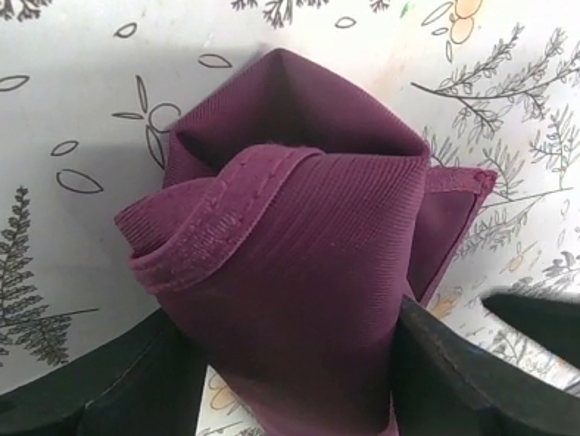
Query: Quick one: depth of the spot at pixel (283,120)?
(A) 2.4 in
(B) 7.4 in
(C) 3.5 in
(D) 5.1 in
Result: (D)
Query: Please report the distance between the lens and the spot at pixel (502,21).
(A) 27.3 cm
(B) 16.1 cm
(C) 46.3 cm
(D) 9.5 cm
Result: (B)
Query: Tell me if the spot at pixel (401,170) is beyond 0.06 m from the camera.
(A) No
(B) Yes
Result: (B)
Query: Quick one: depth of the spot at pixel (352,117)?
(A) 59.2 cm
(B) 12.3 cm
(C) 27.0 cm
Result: (B)
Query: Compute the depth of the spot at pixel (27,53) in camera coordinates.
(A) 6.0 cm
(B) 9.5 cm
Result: (B)
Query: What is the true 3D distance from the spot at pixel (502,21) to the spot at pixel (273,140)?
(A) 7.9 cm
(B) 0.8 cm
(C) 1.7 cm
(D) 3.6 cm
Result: (A)
